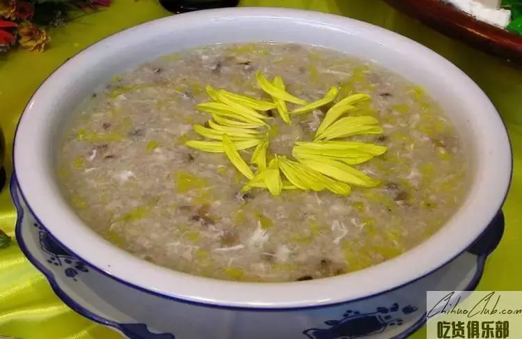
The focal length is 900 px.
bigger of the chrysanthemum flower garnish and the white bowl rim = the white bowl rim
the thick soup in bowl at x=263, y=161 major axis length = 21.2 cm
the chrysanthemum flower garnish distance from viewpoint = 46.4 cm
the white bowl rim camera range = 38.3 cm
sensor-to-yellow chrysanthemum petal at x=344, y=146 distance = 46.8 cm
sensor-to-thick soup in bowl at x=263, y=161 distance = 46.3 cm
